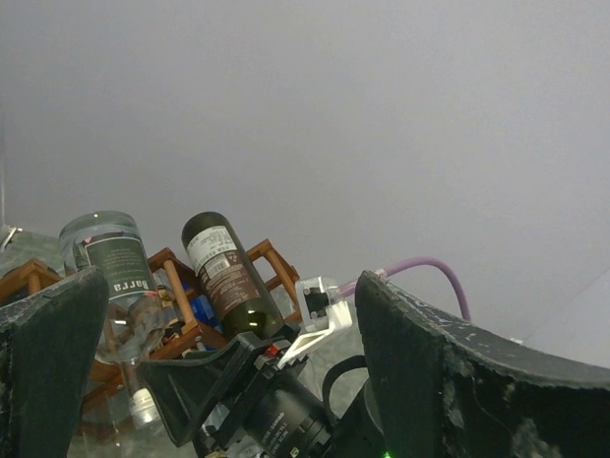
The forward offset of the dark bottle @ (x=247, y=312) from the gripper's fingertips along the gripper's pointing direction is 5.9 inches.
